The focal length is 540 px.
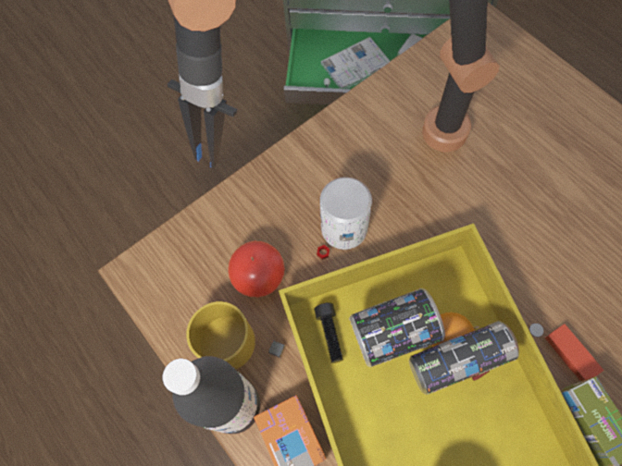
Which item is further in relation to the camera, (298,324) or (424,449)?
(298,324)

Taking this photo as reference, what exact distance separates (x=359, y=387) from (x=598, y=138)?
0.589 meters

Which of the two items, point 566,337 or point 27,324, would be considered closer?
point 566,337

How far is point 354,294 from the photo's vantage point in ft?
2.738

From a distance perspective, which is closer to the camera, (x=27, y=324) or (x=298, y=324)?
(x=298, y=324)

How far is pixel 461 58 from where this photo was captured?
0.733 metres

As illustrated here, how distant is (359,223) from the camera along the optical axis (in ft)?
2.565

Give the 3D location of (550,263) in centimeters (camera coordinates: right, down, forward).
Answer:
(37.2, 4.8, 84.5)

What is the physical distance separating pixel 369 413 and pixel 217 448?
0.924 meters

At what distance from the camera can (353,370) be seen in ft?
2.593

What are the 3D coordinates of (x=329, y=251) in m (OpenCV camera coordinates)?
(0.030, 0.029, 0.867)

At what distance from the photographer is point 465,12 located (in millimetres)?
643

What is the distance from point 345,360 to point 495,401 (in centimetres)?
21.8

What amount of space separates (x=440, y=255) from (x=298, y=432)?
34.4cm

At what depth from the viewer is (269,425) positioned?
0.719 m

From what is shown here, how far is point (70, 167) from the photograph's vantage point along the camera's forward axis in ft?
6.306

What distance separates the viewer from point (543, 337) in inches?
31.54
